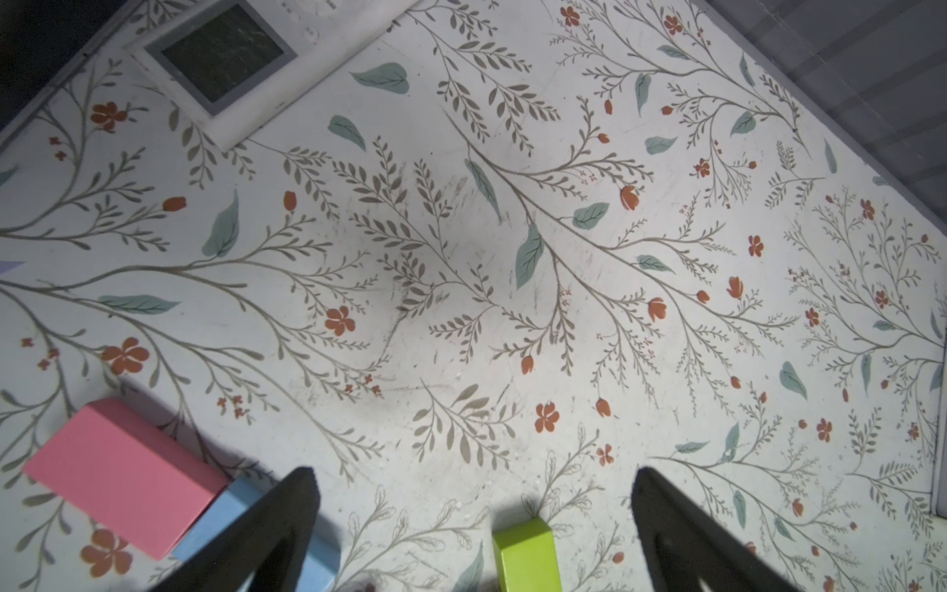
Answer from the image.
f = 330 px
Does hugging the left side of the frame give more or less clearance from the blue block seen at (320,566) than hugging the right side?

less

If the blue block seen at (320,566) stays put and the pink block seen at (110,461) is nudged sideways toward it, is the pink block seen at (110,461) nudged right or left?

right

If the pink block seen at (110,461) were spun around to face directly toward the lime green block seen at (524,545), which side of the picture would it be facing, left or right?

right

